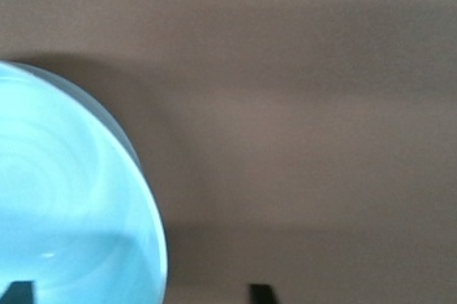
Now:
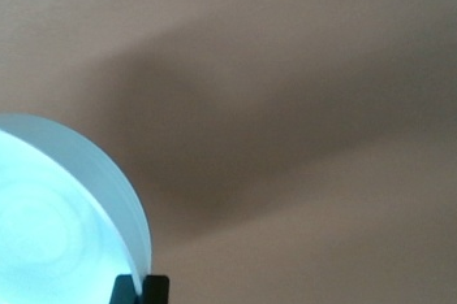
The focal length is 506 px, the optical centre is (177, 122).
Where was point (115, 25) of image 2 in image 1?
out of view
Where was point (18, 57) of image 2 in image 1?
out of view
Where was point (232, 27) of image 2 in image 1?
out of view
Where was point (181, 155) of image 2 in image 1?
out of view
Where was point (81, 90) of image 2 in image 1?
out of view
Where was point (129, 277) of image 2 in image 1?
on the gripper
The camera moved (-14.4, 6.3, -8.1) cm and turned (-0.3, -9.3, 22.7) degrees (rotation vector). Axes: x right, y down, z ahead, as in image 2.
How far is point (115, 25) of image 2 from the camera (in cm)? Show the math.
In image 1: out of view, so can't triangulate
Estimated depth ≈ 27.6 cm
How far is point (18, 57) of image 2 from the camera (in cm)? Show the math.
In image 1: out of view, so can't triangulate
Estimated depth ≈ 28.6 cm
